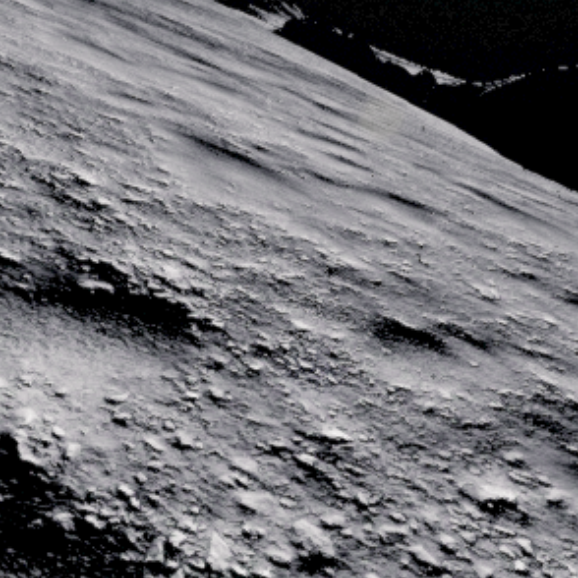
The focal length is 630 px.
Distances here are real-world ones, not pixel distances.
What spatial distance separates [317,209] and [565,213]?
19.5 feet

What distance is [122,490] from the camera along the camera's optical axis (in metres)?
1.62

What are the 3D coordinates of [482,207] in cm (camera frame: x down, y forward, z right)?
(-96, 703, 226)

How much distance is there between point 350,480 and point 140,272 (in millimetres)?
1290

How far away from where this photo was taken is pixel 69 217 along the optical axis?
117 inches

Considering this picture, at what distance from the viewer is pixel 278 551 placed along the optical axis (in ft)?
5.23

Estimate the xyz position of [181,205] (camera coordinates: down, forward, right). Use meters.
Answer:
(-0.50, 3.65, -0.60)

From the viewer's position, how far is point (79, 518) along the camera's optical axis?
151 centimetres

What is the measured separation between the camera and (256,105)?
8.33 m

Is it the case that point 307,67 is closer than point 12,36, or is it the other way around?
point 12,36

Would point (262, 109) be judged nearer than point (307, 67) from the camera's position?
Yes

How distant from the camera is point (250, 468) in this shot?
183 centimetres

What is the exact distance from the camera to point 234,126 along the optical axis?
21.2 feet

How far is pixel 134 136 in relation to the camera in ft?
15.4

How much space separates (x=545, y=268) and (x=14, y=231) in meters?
4.27

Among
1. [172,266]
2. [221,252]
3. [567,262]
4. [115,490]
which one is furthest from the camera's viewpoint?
[567,262]

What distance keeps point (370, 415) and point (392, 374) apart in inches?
15.0

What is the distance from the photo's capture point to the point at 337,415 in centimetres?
220

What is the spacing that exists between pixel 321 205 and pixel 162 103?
245 centimetres

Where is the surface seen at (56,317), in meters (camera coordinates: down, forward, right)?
(0.08, 2.19, -0.76)

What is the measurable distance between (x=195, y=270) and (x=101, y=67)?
16.0ft

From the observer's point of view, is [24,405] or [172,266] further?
[172,266]

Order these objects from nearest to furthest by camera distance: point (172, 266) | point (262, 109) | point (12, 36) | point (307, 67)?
point (172, 266) < point (12, 36) < point (262, 109) < point (307, 67)
